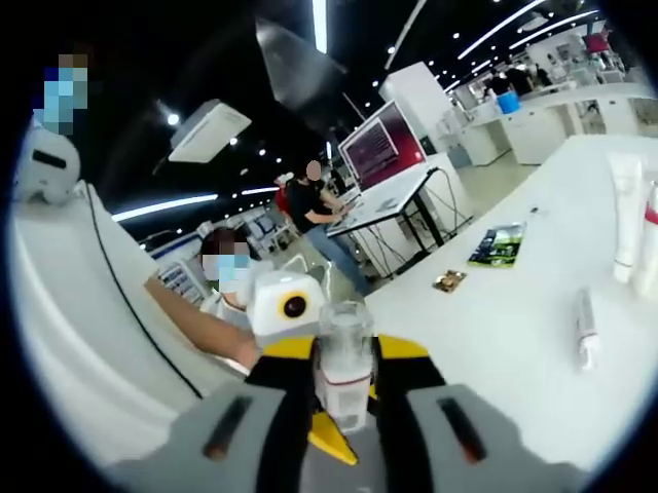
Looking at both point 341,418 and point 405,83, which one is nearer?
point 341,418

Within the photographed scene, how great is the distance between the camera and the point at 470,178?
3024 mm

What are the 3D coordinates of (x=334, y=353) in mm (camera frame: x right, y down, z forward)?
(-4, 55, 95)

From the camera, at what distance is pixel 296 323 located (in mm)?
182

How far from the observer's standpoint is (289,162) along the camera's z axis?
4707mm

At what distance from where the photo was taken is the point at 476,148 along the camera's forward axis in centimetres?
297.1

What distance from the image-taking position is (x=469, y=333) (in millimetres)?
279

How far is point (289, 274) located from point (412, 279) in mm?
400

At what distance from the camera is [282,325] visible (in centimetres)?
17.6

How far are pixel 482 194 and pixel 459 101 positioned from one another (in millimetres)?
3389

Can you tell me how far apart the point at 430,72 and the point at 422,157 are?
4.811m

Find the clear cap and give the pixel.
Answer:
(344, 339)

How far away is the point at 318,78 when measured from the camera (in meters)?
0.493

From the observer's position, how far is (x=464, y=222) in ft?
6.707

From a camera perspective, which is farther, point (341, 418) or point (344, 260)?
point (344, 260)

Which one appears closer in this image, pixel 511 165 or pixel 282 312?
pixel 282 312

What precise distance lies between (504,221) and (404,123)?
1.350 feet

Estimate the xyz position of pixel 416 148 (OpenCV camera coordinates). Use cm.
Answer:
(22.5, -28.4, 59.4)
